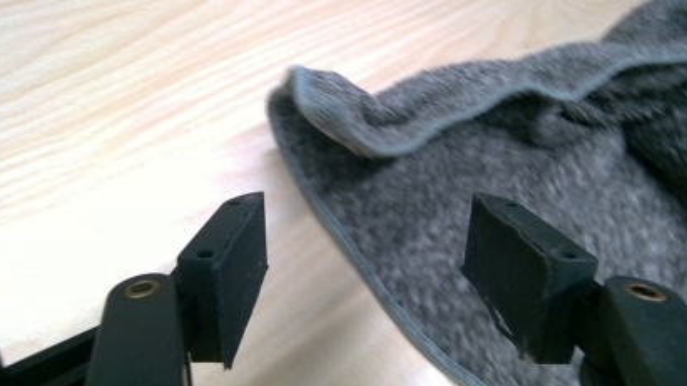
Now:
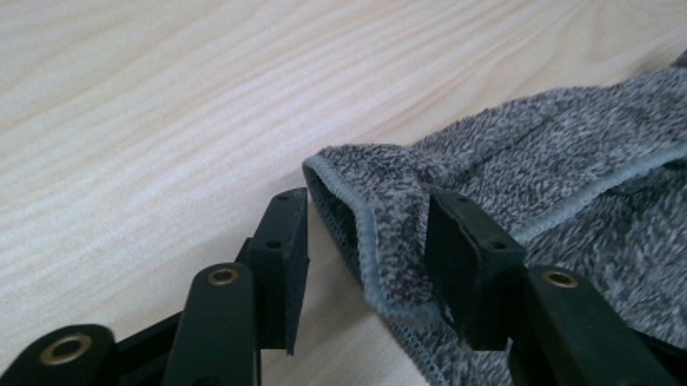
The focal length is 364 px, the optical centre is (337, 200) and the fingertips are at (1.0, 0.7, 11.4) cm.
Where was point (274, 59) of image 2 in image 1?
[249, 42]
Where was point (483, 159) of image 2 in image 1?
[417, 102]
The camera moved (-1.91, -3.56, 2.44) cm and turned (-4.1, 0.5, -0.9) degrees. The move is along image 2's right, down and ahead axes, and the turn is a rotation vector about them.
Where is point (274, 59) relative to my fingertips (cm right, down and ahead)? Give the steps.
In image 1: (249, 42)
Lens distortion: small
With the camera's turn undone = (249, 42) rotated by (4.1, -0.5, 0.9) degrees = (245, 8)
Disparity in y = 8 − 59 = -51 px
Pixels from centre = 8 − 200 = -192 px
Depth = (focal length × move down − pixels from centre × move ahead) / disparity = (364 × (-3.56) − (-192) × 2.44) / (-51) = (-1295.84 − (-468.48)) / (-51) = -827.36 / (-51) = 16.2 cm
Right of the camera = (x − centre x) × depth / focal length = (274 − 337) × 16.2 / 364 = -2.8 cm
Down from the camera = (y − centre y) × depth / focal length = (59 − 200) × 16.2 / 364 = -6.3 cm
Offset = (right, down, depth) − fingertips = (-2.8, -6.3, 16.2) − (1.0, 0.7, 11.4) = (-3.8, -7.0, 4.8) cm
Between the fingers? no
